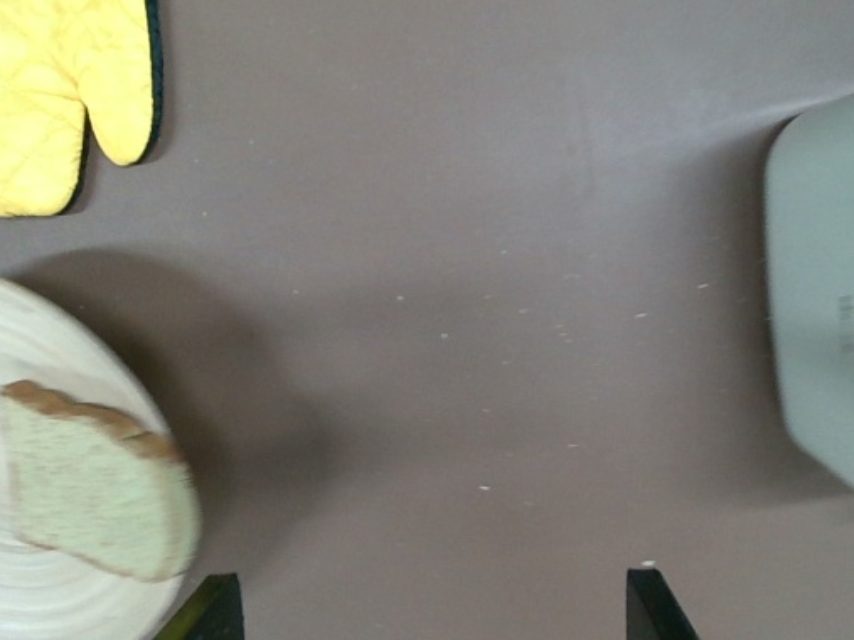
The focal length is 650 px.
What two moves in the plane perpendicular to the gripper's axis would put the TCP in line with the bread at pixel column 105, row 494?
Left: 8.6in; down: 2.4in.

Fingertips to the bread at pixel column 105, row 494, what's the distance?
12.9in.

